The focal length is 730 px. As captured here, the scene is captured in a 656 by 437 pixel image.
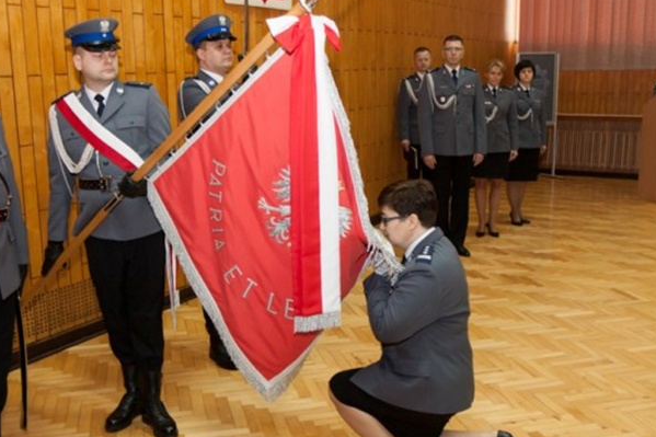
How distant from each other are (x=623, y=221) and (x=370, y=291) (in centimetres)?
554

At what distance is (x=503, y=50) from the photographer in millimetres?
10376

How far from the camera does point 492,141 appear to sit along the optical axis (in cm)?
650

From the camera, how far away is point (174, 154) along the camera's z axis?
8.90 ft

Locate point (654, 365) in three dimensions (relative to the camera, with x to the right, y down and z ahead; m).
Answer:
(1.63, 0.73, 3.67)

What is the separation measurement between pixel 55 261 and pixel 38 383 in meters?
0.92

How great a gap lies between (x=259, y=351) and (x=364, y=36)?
4824 millimetres

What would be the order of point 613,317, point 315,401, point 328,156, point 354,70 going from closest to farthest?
point 328,156, point 315,401, point 613,317, point 354,70

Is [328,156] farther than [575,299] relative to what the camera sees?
No

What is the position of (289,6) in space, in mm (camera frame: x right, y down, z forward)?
(-306, -1692, 5831)

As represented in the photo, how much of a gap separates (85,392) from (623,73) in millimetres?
8614

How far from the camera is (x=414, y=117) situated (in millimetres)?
7203

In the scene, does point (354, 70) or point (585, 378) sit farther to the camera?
point (354, 70)

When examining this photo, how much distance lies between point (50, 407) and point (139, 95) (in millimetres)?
1470

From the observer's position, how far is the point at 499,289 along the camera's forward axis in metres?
5.00

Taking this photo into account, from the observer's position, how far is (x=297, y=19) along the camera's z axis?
231 centimetres

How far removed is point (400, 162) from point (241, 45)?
3.00m

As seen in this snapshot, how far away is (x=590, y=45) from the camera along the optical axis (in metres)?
10.0

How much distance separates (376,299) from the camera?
2.42 meters

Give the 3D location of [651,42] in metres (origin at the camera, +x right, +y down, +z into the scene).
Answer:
(4.21, -2.30, 9.61)

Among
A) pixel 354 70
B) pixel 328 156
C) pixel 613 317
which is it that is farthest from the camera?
pixel 354 70

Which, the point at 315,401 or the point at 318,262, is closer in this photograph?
the point at 318,262

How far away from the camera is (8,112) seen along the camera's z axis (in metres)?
3.68
